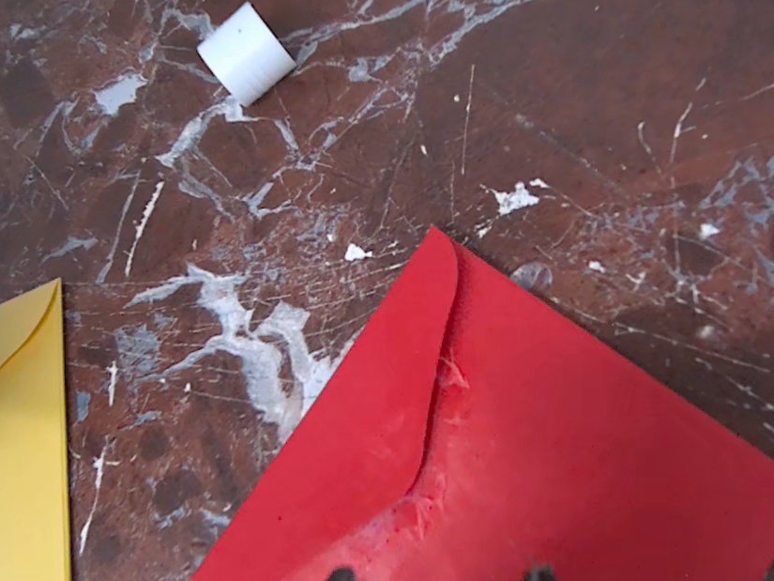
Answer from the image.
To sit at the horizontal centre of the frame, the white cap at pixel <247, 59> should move right.
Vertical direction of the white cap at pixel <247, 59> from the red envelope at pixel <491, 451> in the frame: up
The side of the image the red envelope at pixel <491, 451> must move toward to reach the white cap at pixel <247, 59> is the left.
